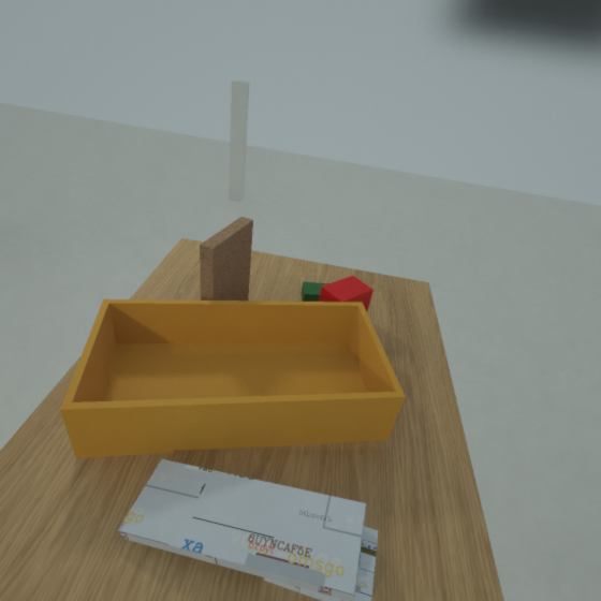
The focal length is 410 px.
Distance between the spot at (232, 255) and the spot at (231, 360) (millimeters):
151
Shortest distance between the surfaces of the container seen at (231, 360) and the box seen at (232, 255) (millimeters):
14
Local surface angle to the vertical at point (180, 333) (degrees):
0
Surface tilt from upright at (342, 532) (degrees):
80
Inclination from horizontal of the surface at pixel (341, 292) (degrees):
1
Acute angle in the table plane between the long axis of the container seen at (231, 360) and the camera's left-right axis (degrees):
9
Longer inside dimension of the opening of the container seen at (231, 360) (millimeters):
345
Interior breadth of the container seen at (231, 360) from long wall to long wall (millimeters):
166
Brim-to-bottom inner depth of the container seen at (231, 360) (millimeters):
73
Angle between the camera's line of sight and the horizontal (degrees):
35
